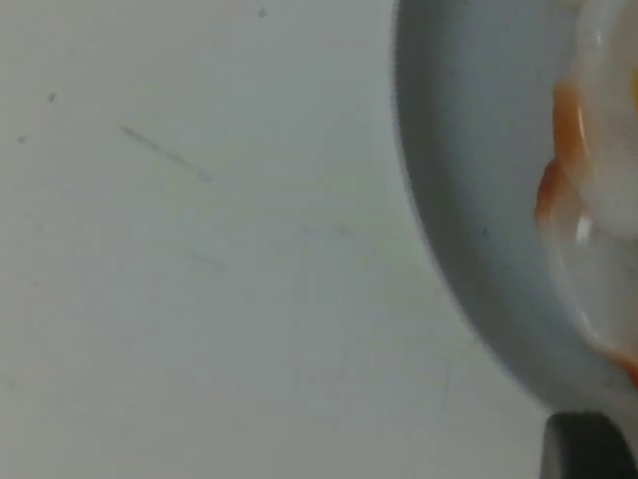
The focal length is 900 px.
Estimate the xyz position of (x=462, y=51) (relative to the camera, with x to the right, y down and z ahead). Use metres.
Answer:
(0.034, -0.045, 0.216)

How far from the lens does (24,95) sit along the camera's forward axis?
0.686 feet

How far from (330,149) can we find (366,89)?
0.055ft

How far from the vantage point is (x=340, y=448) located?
0.716ft

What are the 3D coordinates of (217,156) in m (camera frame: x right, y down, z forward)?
(-0.024, -0.020, 0.214)

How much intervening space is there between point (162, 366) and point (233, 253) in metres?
0.03

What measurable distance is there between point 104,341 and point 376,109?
0.09m

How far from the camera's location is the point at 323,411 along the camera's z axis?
218 millimetres

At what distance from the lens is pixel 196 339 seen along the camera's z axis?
0.21 m

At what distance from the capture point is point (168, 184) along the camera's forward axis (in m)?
0.21

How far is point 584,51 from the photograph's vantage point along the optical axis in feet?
0.70

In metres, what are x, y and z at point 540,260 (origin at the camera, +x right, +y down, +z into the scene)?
(0.054, 0.005, 0.218)

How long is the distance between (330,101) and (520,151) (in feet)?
0.16

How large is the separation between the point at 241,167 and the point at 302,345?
1.79 inches

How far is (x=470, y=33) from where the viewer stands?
0.710ft

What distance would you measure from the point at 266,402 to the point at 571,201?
0.09 meters

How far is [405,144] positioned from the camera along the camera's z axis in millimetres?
208

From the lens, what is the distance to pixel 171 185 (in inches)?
8.39
